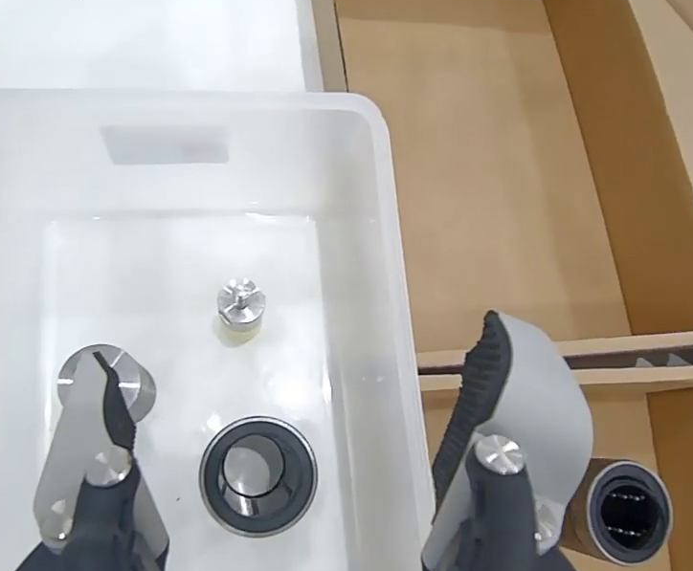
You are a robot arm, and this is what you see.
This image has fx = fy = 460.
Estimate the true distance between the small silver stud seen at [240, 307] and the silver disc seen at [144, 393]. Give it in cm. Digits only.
6.7
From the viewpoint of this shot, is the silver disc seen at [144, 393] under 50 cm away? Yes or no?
Yes.
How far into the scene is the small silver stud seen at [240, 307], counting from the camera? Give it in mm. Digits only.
235
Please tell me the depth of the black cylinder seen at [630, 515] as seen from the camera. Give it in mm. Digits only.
234
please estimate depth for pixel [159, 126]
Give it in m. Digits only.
0.221
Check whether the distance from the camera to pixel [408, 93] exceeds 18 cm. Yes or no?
Yes.
